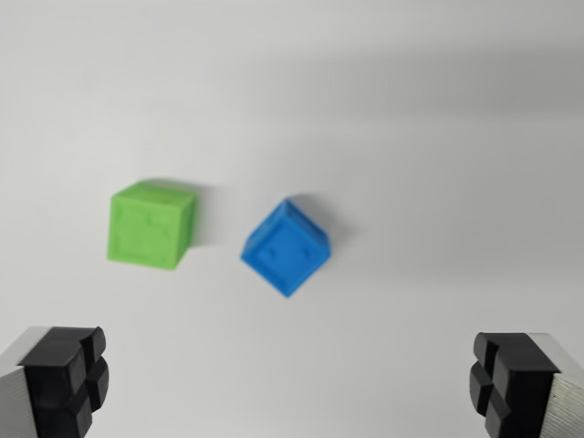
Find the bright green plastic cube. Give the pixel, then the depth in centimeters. [150, 226], 36.7 centimeters
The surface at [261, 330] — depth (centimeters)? 44.8 centimeters
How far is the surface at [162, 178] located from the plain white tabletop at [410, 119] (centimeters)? 22.2 centimeters
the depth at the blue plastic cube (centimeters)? 37.3 centimeters
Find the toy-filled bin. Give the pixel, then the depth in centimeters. not visible
